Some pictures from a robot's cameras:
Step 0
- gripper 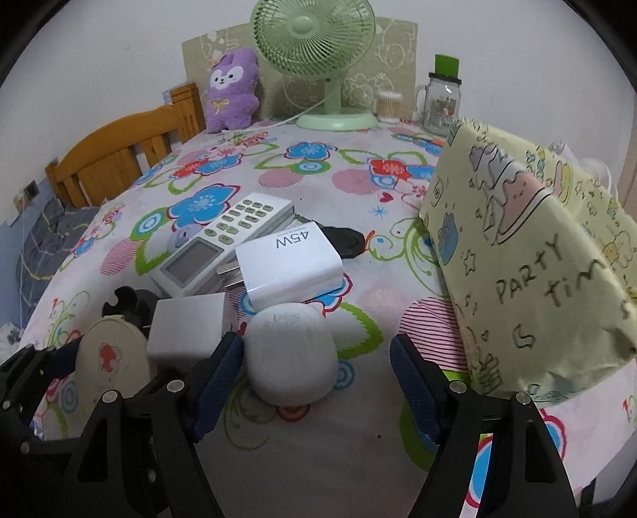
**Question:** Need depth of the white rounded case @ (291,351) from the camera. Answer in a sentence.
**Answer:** From where the picture was taken, the white rounded case @ (291,351) is about 4.1 in away.

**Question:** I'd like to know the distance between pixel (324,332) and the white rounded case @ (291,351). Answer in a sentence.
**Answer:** The real-world distance between pixel (324,332) and the white rounded case @ (291,351) is approximately 0.7 in.

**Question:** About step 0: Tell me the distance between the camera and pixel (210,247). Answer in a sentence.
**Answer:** The image puts pixel (210,247) at a depth of 6.4 in.

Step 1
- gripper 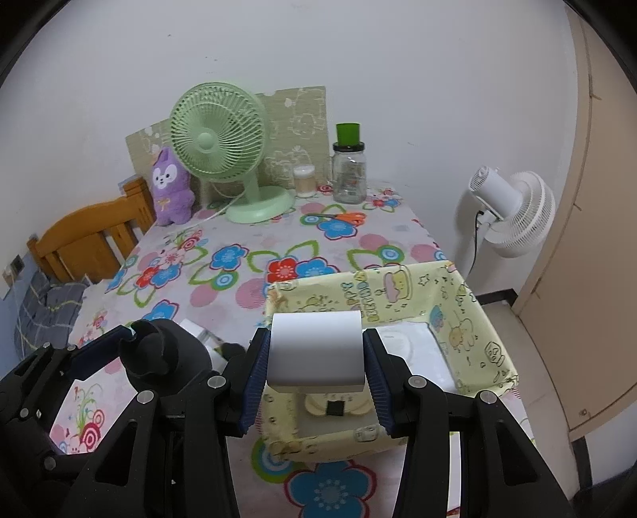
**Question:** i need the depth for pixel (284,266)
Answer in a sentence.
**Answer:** Pixel (284,266) appears at a camera distance of 16.0 in.

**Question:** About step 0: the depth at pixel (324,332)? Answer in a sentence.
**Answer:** Along the camera's viewing axis, pixel (324,332) is 4.2 in out.

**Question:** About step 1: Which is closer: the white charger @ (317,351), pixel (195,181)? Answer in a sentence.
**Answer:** When the white charger @ (317,351) and pixel (195,181) are compared by distance to the camera, the closer is the white charger @ (317,351).

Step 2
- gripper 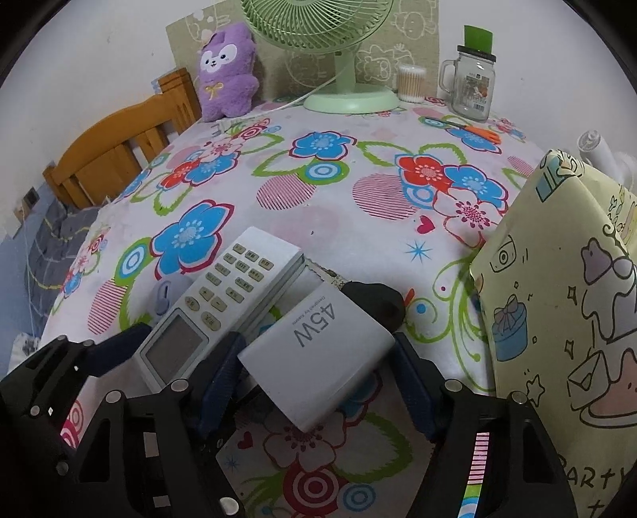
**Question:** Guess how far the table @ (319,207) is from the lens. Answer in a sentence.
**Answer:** From the viewpoint of this photo, the table @ (319,207) is 7.5 in away.

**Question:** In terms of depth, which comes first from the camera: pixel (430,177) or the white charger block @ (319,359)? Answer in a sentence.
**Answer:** Of pixel (430,177) and the white charger block @ (319,359), the camera is closer to the white charger block @ (319,359).

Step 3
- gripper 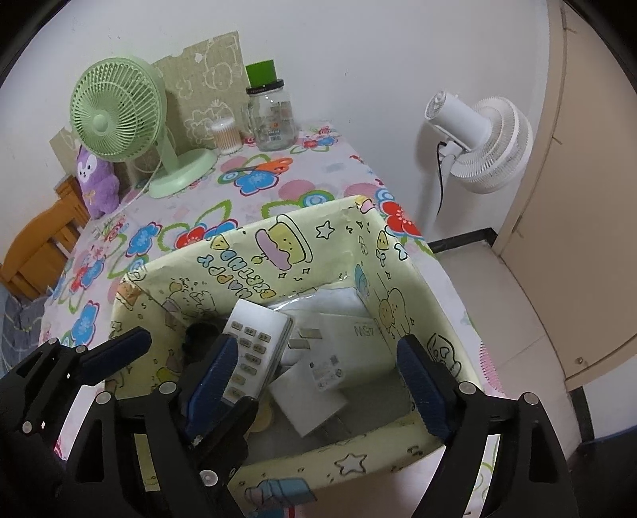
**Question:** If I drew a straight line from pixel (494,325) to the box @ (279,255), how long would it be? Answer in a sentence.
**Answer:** Pixel (494,325) and the box @ (279,255) sit about 43.4 in from each other.

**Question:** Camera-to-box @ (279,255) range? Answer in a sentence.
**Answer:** Along the camera's viewing axis, the box @ (279,255) is 6.8 in out.

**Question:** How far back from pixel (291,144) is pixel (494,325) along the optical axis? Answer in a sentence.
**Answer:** Subtracting the depth of pixel (291,144) from that of pixel (494,325) gives 16.8 in.

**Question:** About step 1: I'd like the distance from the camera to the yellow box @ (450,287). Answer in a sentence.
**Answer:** Relative to the camera, the yellow box @ (450,287) sits at a depth of 9.1 in.

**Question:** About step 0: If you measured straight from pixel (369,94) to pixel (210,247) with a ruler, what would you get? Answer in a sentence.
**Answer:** Measured point to point, pixel (369,94) and pixel (210,247) are 22.2 in apart.

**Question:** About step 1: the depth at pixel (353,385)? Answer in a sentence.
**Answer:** The range from the camera to pixel (353,385) is 4.0 in.

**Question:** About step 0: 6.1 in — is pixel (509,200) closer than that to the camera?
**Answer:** Yep.

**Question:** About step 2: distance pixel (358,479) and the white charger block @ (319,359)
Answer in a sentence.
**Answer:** The distance from pixel (358,479) to the white charger block @ (319,359) is 2.6 in.

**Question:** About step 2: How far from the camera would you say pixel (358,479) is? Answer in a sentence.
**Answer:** The distance between the lens and pixel (358,479) is 3.3 in.

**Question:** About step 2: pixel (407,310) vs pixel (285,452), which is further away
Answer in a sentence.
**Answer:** Of the pair pixel (407,310) and pixel (285,452), the one farther out is pixel (407,310).

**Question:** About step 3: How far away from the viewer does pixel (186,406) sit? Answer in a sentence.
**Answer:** Relative to the camera, pixel (186,406) sits at a depth of 2.4 in.

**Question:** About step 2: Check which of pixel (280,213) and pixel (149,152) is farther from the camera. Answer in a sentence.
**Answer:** Looking at pixel (280,213) and pixel (149,152), the one further back is pixel (149,152).

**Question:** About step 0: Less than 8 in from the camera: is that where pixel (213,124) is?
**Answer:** Nope.

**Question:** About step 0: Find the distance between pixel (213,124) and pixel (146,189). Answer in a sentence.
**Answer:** A string stretched from pixel (213,124) to pixel (146,189) would measure 10.6 in.

